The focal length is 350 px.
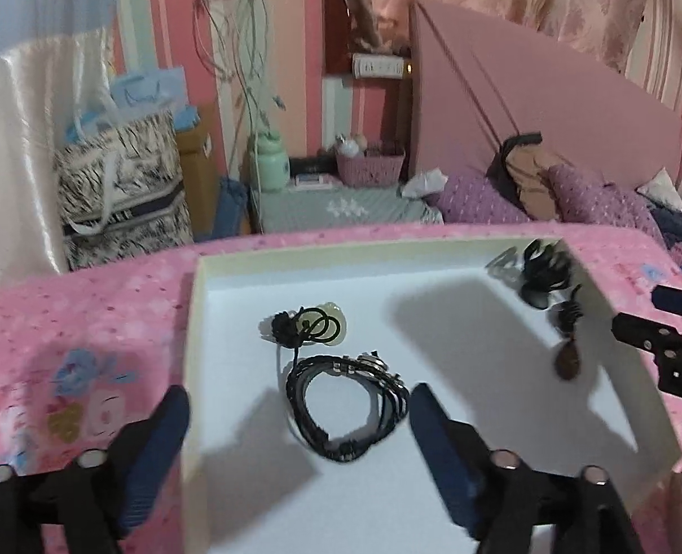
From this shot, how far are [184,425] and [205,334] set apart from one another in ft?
0.464

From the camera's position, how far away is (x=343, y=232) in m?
0.316

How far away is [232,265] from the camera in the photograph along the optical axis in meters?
0.241

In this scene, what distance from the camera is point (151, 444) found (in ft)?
0.225

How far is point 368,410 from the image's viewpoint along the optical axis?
0.644 ft

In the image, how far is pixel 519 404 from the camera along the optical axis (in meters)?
0.204

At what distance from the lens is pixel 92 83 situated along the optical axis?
64.2 cm

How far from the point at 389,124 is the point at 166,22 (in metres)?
0.719

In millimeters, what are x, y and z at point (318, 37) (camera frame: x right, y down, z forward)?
(-38, -648, 779)

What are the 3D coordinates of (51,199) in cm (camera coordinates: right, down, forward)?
(-38.0, -11.4, 33.9)

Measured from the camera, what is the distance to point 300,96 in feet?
2.895

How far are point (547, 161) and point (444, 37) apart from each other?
48.8cm

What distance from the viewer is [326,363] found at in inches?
8.24

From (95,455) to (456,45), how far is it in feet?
3.508

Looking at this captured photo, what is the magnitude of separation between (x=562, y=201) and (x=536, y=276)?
756 mm

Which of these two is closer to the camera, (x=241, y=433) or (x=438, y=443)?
(x=438, y=443)

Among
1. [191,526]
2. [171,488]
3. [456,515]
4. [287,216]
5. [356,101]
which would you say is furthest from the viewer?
[356,101]

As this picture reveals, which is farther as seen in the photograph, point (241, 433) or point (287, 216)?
point (287, 216)

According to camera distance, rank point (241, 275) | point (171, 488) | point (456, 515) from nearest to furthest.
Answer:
1. point (456, 515)
2. point (171, 488)
3. point (241, 275)

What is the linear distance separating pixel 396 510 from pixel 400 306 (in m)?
0.144

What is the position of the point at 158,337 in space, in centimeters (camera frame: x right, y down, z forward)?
(-12.6, 4.1, 21.5)

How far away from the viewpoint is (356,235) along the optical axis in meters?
0.313

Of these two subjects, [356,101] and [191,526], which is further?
[356,101]
